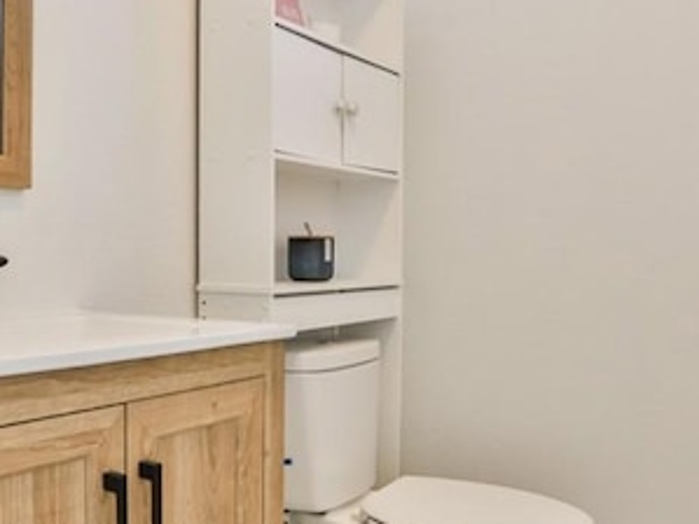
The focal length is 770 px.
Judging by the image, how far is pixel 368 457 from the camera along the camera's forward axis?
187 centimetres

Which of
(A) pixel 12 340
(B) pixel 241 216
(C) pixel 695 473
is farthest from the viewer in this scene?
(C) pixel 695 473

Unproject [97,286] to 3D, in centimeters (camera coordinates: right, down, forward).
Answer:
(-47, 5, 139)

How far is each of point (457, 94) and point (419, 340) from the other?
2.22ft

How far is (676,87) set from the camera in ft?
6.12

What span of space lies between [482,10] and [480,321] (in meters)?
0.82

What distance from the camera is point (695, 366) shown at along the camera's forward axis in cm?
185

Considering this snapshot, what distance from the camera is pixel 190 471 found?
3.35 feet

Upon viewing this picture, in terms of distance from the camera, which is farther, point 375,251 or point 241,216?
point 375,251

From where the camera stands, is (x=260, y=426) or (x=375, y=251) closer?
(x=260, y=426)

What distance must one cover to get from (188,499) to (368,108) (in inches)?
46.3

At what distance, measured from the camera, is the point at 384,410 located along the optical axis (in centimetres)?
218

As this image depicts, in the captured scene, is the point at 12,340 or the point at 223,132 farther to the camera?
the point at 223,132

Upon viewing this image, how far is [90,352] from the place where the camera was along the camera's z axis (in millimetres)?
862

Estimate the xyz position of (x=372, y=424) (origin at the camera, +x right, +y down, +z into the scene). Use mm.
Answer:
(53, 398, 1888)

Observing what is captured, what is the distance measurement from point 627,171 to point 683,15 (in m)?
0.37

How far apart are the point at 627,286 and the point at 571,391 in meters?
0.29

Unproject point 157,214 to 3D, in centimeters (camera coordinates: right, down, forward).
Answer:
(-39, -10, 153)

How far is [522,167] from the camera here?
6.67 ft

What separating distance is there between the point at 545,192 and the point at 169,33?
101cm

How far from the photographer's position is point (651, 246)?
189cm

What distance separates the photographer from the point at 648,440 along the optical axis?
190 cm

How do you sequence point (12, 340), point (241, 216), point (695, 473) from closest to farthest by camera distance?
point (12, 340) → point (241, 216) → point (695, 473)
